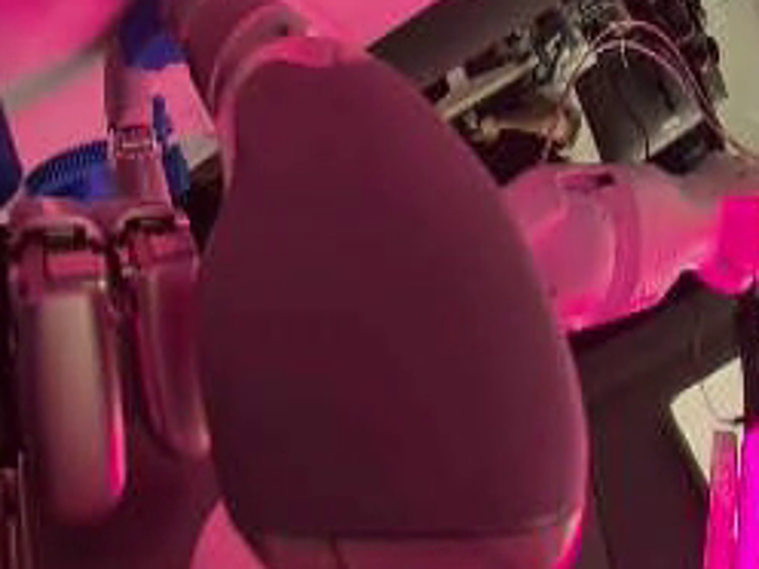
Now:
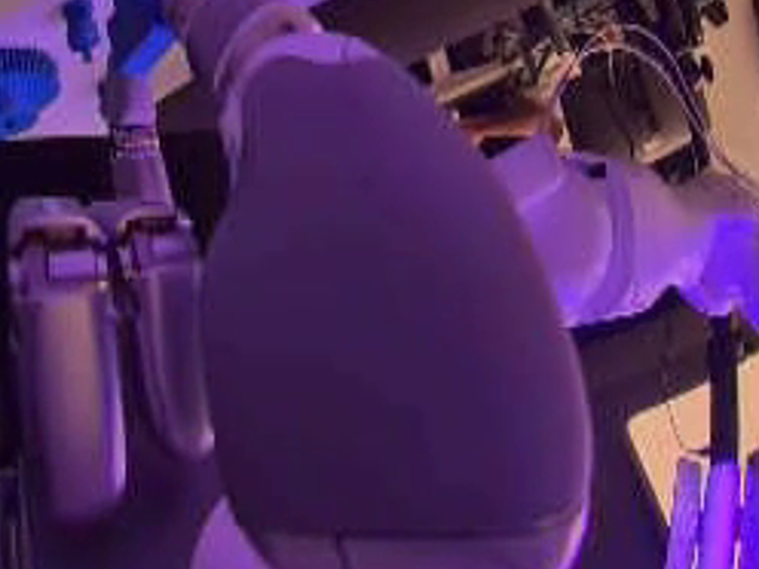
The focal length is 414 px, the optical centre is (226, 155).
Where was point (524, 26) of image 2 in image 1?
[535, 25]
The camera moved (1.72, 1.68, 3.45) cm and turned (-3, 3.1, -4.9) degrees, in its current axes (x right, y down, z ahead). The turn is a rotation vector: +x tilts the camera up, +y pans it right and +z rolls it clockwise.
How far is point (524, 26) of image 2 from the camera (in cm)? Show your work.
Same point in image 1: (535, 25)
Lens distortion: too large to triangulate
Depth ≈ 109.8 cm
